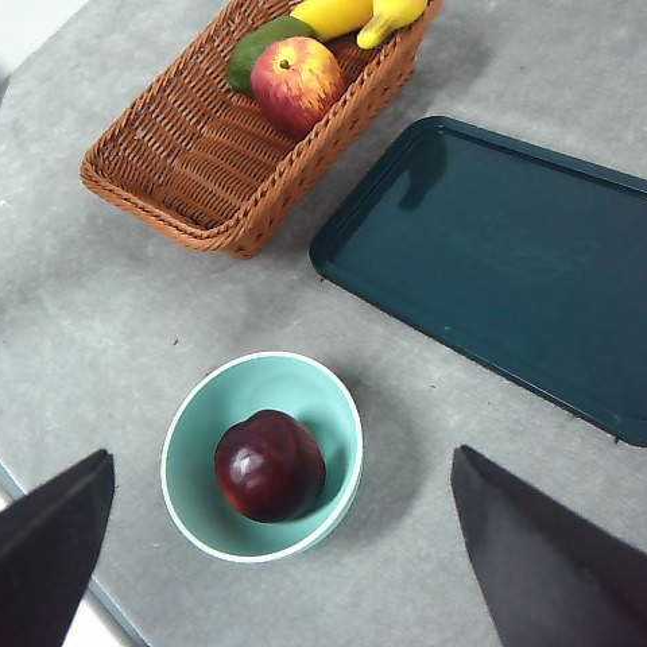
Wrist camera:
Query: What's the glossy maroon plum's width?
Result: Probably around 6.0 centimeters.
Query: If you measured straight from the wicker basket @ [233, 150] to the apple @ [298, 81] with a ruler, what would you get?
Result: My estimate is 10.6 centimeters.
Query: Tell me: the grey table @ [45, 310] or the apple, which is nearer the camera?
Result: The apple.
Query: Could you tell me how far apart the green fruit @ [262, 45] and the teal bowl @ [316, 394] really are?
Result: The distance is about 30.3 centimeters.
